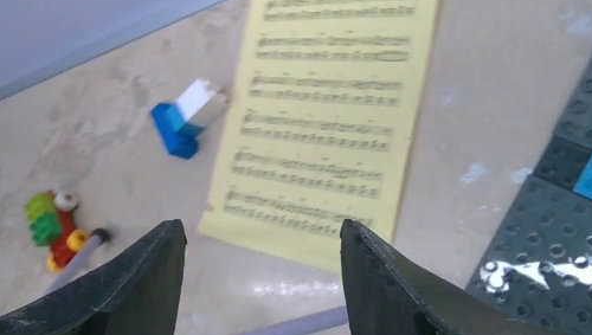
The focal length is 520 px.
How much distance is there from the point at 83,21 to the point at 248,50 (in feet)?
0.90

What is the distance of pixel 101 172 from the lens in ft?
2.14

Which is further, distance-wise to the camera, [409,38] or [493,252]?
[409,38]

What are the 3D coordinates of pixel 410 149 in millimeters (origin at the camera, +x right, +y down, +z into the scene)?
(97, -15, 447)

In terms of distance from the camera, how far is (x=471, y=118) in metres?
0.43

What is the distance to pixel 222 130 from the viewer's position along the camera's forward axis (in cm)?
55.9

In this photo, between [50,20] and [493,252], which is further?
[50,20]

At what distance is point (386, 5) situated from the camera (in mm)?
483

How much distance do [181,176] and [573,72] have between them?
392 millimetres

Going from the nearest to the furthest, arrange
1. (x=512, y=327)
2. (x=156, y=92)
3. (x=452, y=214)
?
1. (x=512, y=327)
2. (x=452, y=214)
3. (x=156, y=92)

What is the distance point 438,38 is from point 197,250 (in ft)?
1.05

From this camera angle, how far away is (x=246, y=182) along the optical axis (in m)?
0.53

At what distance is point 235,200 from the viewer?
0.53 m

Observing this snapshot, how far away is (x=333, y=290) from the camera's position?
1.511 ft

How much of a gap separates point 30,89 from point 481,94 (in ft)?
2.19

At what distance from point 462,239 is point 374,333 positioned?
0.33m

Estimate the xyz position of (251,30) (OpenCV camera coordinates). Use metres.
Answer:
(-0.050, -0.151, 0.563)

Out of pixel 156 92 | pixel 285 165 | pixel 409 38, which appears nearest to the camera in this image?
pixel 409 38

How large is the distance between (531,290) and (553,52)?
7.13 inches

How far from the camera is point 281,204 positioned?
504 mm

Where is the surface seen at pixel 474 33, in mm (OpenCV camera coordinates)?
(148, -112, 438)

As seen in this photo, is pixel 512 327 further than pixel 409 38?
No

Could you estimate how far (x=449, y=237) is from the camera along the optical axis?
419mm
